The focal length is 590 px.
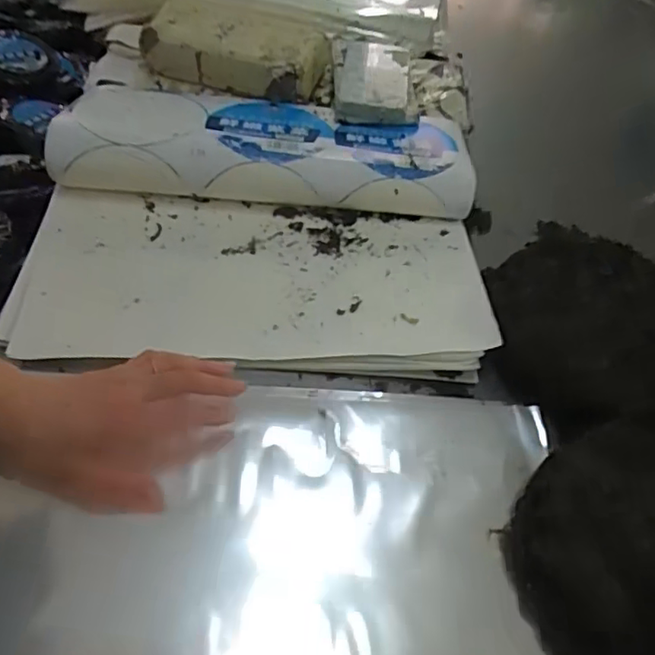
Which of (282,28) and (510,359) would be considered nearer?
(510,359)

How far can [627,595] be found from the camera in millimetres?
393

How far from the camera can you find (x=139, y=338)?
515 millimetres

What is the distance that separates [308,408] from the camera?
48.8 centimetres

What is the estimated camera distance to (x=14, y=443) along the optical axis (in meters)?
0.40

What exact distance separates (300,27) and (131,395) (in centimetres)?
54.0

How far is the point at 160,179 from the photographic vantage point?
1.948 ft

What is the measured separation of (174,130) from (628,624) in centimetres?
56.6

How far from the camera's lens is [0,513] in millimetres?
558

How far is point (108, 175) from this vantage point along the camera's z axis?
59.3 centimetres

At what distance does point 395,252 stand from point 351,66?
27.3 centimetres

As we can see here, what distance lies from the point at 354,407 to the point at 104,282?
26.1cm

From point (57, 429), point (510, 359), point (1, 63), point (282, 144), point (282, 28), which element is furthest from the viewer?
point (1, 63)

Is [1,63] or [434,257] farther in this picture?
[1,63]

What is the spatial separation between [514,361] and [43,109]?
132.5 centimetres

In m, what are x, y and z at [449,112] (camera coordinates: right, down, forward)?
(0.155, -0.272, 0.746)

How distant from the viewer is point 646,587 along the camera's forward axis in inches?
15.52

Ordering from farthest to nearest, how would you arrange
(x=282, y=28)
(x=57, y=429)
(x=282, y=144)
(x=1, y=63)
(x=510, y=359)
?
1. (x=1, y=63)
2. (x=282, y=28)
3. (x=282, y=144)
4. (x=510, y=359)
5. (x=57, y=429)

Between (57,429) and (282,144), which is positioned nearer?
(57,429)

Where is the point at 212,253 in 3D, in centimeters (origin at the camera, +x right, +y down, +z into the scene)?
(-11.4, -7.3, 58.4)

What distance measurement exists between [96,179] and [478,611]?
522mm

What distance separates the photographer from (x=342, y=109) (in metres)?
0.67

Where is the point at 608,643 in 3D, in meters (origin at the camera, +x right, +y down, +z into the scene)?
(0.185, 0.208, 0.390)
